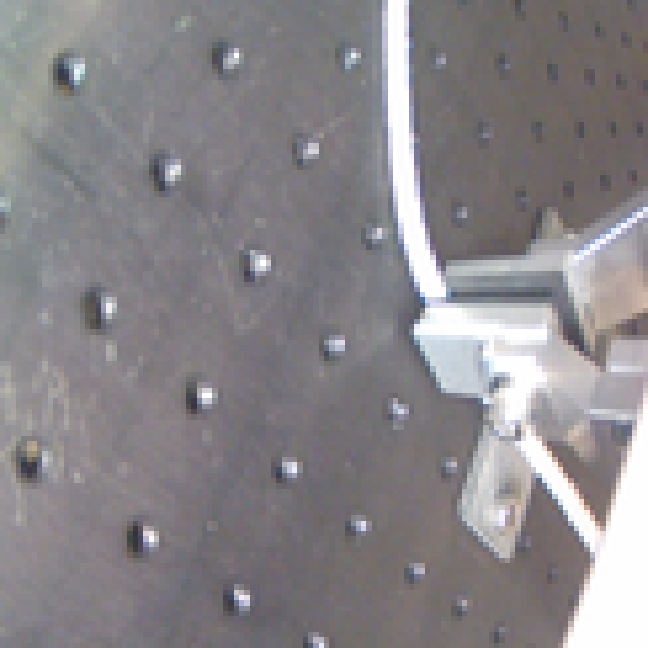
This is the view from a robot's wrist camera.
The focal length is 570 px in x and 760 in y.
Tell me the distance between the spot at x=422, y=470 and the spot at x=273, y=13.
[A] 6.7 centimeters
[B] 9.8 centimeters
B

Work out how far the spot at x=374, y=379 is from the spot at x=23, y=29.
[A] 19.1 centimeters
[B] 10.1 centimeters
B

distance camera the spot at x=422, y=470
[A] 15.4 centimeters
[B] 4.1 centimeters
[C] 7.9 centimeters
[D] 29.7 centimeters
A

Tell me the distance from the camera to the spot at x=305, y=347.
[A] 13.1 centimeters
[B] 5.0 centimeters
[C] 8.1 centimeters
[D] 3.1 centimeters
A

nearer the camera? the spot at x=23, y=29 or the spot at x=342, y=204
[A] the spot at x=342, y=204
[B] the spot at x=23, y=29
B

